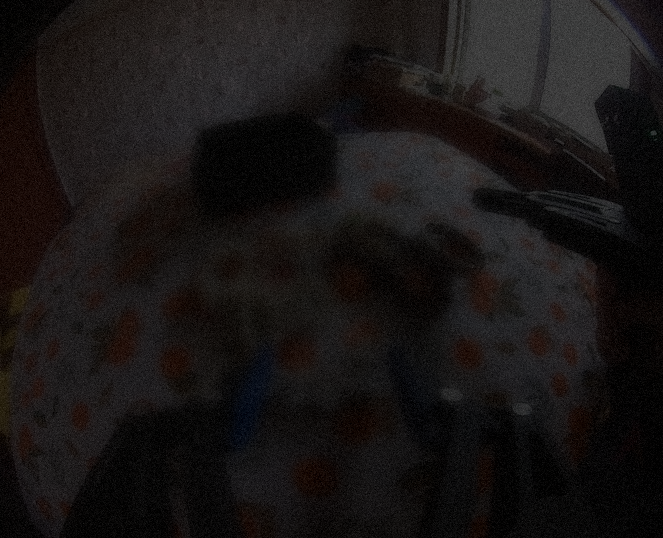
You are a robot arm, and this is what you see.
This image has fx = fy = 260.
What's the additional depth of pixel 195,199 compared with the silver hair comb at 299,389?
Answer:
12.0 centimeters.
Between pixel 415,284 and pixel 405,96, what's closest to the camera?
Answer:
Pixel 415,284.
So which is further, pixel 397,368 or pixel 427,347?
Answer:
Pixel 427,347.
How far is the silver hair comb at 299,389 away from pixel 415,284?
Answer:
10.3 centimeters.
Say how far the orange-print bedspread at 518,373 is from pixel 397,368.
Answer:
10.3 centimeters.
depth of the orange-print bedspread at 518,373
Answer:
12.5 centimeters.
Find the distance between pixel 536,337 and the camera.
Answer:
14.2 centimeters.
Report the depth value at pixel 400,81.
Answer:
128.4 centimeters.
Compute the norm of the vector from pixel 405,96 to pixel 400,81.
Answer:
13.9 centimeters.
